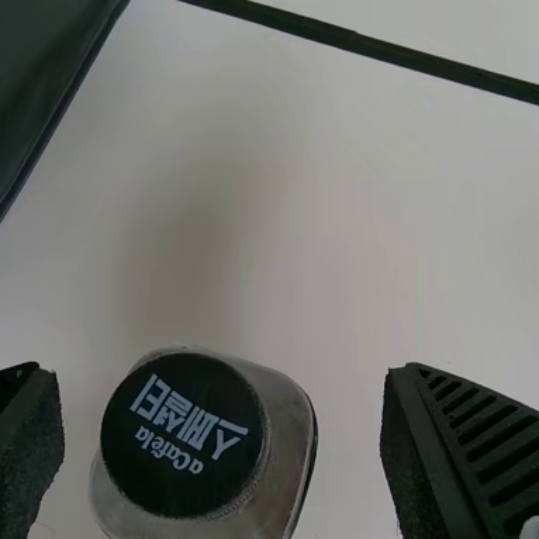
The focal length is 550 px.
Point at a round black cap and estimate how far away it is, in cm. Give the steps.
Pixel: (182, 432)
Edges: (182, 352), (182, 517)
Size in the image = 517 - 352 = 165 px
Physical size: about 3.6 cm
Distance = focal length * physical size / size in the image = 550 * 3.6 / 165 = 12.0 cm
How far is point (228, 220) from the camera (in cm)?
31.8
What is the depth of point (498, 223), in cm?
31.7
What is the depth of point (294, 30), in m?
0.358
